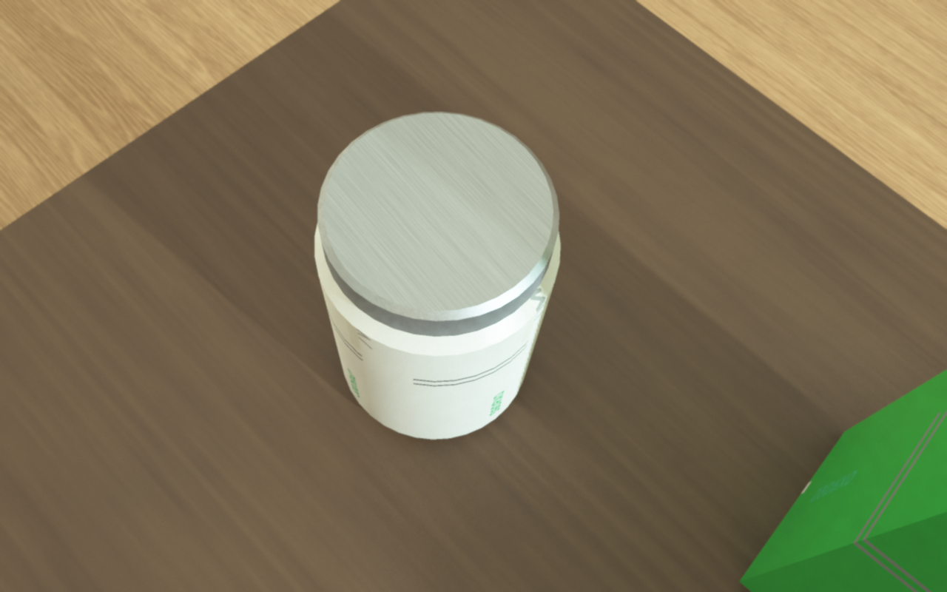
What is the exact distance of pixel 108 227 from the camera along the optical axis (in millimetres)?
353

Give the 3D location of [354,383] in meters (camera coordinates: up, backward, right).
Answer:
(-0.031, -0.301, -0.043)

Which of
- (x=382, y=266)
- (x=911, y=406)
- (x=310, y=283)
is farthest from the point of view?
(x=310, y=283)

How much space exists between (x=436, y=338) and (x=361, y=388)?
0.232 feet

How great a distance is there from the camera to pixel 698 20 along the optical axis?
1.58 meters

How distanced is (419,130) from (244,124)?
0.534ft

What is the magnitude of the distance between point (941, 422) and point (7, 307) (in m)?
0.33

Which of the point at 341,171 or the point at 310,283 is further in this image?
the point at 310,283

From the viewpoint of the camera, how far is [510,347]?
25.1 cm

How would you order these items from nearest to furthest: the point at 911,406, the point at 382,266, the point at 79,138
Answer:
the point at 382,266 < the point at 911,406 < the point at 79,138

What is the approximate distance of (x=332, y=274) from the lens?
23.5cm

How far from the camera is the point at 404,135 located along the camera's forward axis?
0.24 metres

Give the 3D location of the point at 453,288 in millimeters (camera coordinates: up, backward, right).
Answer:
(2, -223, -5)

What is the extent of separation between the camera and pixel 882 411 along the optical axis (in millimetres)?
300

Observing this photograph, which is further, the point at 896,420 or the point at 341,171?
the point at 896,420

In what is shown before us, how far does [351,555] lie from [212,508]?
54 mm

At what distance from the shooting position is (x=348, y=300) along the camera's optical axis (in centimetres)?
23.8

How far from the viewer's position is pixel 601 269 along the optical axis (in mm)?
356

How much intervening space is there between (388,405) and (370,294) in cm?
7.8

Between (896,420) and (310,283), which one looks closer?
(896,420)

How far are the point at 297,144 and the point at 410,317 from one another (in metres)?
0.18

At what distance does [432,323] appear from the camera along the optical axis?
223 millimetres

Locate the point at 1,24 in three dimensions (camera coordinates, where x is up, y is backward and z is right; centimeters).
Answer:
(48.1, -148.8, -83.8)
